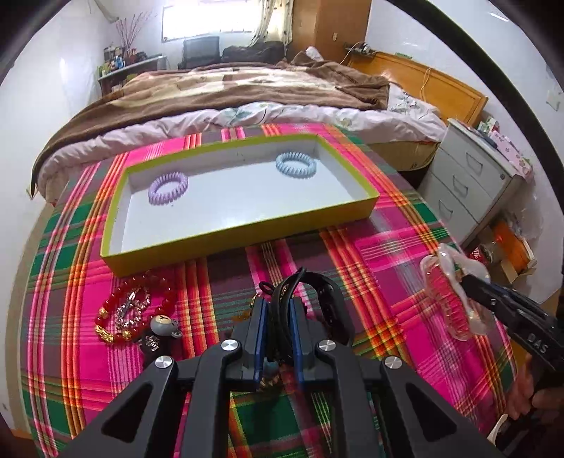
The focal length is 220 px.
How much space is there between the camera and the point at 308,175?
0.273 m

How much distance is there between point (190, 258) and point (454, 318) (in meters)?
0.236

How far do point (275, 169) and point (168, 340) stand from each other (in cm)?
23.5

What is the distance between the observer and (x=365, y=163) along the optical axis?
32.0 centimetres

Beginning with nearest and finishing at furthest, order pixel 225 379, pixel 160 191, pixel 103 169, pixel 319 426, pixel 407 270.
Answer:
pixel 225 379 → pixel 319 426 → pixel 407 270 → pixel 160 191 → pixel 103 169

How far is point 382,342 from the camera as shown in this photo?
0.152 meters

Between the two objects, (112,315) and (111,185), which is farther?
(111,185)

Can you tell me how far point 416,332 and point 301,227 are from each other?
0.489 feet

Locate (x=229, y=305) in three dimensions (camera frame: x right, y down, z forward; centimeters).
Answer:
(-3.9, 4.7, 16.4)

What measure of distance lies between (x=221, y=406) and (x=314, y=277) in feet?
0.353

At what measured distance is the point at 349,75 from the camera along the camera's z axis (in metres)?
1.110

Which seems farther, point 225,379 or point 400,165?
point 400,165

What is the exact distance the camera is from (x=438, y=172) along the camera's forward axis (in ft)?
2.624

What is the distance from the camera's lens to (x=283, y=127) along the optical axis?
0.376 m

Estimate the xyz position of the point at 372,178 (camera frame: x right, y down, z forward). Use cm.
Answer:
(13.9, -10.2, 29.3)

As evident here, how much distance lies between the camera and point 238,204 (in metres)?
0.230

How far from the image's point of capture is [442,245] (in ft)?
0.466
